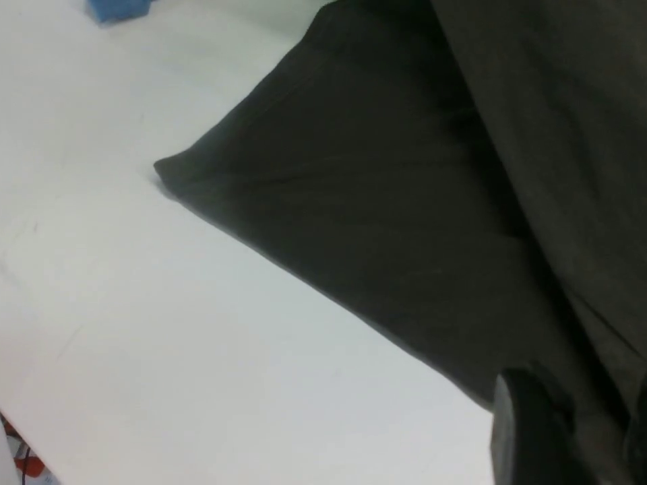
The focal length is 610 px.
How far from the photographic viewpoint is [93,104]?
55.8cm

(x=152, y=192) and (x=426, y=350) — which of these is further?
(x=152, y=192)

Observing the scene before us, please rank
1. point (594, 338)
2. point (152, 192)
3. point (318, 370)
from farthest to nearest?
point (152, 192) > point (318, 370) > point (594, 338)

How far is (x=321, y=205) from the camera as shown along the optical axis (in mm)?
430

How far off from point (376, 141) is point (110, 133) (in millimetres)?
235

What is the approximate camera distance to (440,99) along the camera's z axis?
45.2 centimetres

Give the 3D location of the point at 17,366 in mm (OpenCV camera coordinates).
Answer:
(-208, 85, 430)

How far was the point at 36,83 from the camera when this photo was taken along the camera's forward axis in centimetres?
59.6

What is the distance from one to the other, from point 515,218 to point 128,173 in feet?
0.997

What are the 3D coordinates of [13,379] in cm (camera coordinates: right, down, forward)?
(-20.9, 9.3, 42.5)

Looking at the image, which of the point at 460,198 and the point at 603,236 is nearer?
the point at 603,236

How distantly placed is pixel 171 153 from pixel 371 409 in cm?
27.2

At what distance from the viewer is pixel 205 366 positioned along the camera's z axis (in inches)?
15.37

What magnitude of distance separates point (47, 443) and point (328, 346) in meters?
0.187

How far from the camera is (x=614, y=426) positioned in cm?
30.5

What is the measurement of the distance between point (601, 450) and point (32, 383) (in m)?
0.354

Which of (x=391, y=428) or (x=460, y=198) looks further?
(x=460, y=198)

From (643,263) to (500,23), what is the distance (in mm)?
199

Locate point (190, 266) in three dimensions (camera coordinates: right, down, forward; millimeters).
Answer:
(-93, 17, 435)

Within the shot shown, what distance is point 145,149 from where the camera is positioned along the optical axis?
510 mm

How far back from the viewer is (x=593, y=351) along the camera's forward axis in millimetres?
327

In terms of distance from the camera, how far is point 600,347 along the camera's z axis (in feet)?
1.071

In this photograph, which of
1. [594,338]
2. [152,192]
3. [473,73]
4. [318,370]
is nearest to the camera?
[594,338]
